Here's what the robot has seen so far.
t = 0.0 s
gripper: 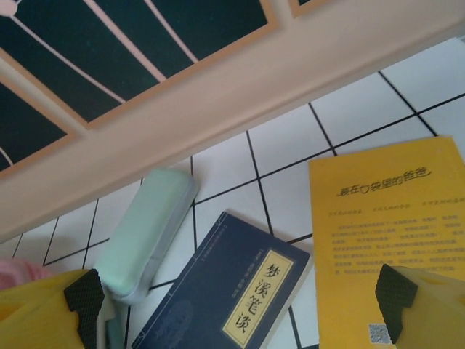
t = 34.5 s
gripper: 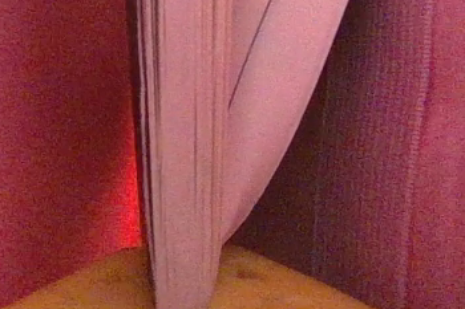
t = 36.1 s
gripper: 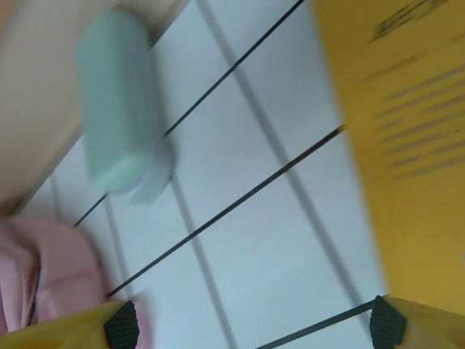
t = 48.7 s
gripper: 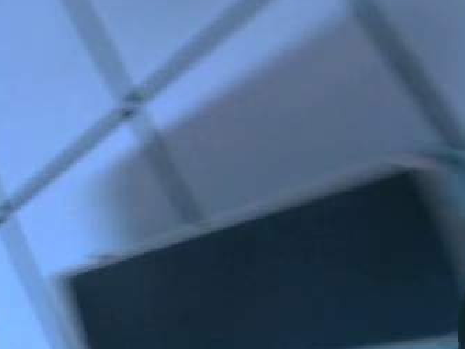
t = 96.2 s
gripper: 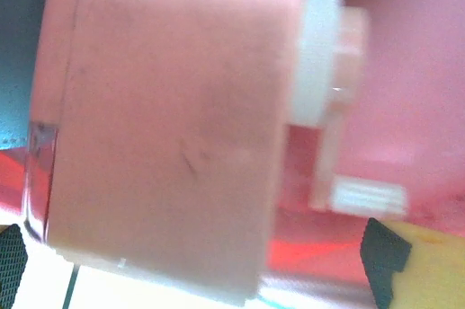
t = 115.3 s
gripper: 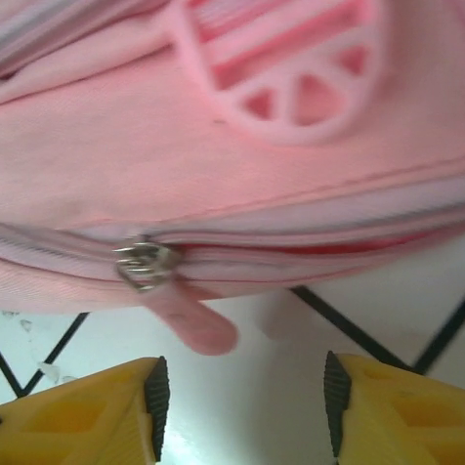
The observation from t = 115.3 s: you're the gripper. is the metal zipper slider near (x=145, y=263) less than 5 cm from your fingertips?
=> Yes.
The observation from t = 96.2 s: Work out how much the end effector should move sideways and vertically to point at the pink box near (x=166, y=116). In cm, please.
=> Along its own axes, the gripper should go toward the pink box near (x=166, y=116) by 1 cm to the left and 4 cm up.
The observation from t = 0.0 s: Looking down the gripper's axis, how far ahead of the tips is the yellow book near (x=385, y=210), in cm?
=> The yellow book near (x=385, y=210) lies ahead of the gripper tips, along the gripper axis, by 16 cm.
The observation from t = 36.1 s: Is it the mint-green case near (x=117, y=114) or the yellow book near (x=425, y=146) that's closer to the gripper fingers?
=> Comparing distances from the fingertips to the mint-green case near (x=117, y=114) and to the yellow book near (x=425, y=146), the shorter one belongs to the yellow book.
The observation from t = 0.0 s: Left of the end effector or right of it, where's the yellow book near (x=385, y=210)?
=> Horizontally, the yellow book near (x=385, y=210) is offset from the gripper to the right.
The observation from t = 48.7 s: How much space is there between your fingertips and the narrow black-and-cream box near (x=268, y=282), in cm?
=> The distance separating the narrow black-and-cream box near (x=268, y=282) from the fingertips is 5 cm.
